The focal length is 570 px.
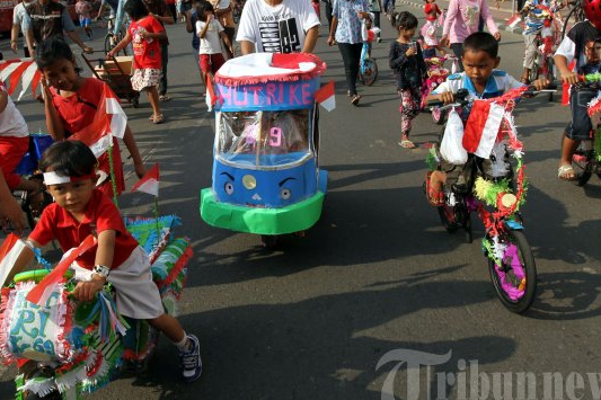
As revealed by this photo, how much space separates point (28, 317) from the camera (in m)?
2.16

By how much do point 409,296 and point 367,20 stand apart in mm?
6236

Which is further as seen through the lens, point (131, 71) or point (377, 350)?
point (131, 71)

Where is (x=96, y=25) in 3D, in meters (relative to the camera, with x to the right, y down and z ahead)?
(-11.33, -9.70, 31.01)

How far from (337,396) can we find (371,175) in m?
3.47

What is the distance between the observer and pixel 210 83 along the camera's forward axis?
4447 millimetres

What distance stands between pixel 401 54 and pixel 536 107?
2.64 metres

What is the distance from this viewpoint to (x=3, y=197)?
9.10ft

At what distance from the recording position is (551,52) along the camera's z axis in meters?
8.82

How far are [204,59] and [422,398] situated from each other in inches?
295

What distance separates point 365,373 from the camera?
10.1 ft

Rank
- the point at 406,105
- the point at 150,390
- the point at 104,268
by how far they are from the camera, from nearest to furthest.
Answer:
the point at 104,268 → the point at 150,390 → the point at 406,105

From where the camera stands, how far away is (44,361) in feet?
7.37

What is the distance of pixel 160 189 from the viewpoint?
19.7 feet

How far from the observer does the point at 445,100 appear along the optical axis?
149 inches

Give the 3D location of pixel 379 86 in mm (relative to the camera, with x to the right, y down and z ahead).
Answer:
(1471, -2133, 10738)

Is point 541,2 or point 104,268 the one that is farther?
point 541,2

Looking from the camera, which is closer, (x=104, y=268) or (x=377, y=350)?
(x=104, y=268)

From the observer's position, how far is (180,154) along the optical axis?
7.13 m

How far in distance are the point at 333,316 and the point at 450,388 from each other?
2.88 feet

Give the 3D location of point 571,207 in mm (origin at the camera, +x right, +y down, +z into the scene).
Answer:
(2276, 62, 4963)

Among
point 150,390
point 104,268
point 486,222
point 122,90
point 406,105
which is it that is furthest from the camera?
point 122,90

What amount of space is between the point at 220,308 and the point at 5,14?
83.2ft
